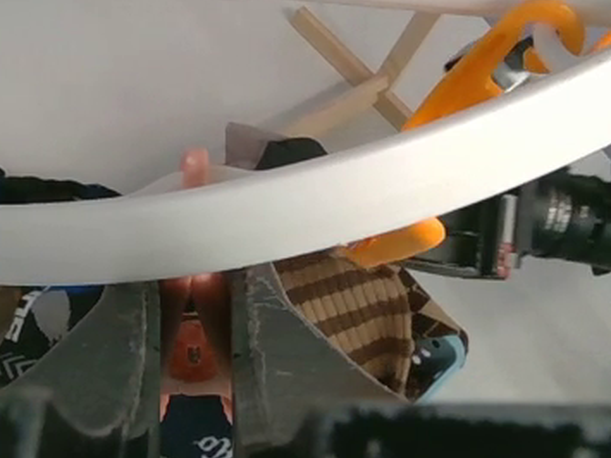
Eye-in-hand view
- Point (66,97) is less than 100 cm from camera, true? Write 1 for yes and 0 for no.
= 1
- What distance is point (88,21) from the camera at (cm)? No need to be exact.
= 76
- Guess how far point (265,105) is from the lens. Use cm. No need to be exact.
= 78
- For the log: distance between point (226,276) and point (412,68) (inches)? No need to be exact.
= 32
